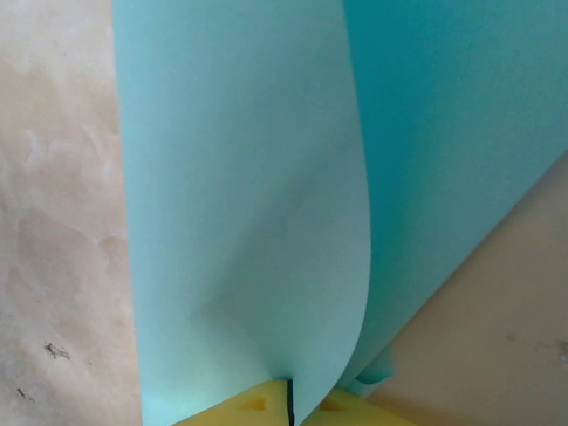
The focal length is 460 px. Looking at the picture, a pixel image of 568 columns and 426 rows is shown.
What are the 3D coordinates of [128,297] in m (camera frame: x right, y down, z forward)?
(-0.039, 0.022, 0.116)

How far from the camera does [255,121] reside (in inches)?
2.86

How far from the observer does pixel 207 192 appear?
84 mm

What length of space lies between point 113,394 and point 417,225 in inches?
4.73

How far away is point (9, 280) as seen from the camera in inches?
6.02

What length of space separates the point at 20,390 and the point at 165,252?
0.14m

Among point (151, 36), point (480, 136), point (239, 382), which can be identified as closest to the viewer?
point (480, 136)

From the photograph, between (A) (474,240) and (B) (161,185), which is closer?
(A) (474,240)

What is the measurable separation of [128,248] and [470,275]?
77 millimetres

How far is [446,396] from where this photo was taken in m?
0.07

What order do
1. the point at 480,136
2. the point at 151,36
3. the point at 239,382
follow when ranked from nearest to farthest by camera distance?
the point at 480,136
the point at 151,36
the point at 239,382

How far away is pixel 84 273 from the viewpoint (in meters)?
0.12

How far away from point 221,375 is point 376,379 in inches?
1.51

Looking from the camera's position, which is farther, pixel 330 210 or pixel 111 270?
pixel 111 270

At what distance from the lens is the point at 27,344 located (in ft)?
0.55

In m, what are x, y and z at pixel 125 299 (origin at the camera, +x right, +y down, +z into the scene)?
(-0.040, 0.022, 0.117)

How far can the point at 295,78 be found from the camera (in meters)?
0.07

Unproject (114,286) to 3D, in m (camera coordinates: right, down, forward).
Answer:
(-0.044, 0.019, 0.118)

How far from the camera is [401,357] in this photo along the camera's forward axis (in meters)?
0.08

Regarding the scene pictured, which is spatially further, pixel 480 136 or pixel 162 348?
pixel 162 348

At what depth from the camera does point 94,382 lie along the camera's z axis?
5.76 inches

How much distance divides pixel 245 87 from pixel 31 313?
0.411 ft

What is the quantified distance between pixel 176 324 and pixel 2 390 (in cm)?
15.0
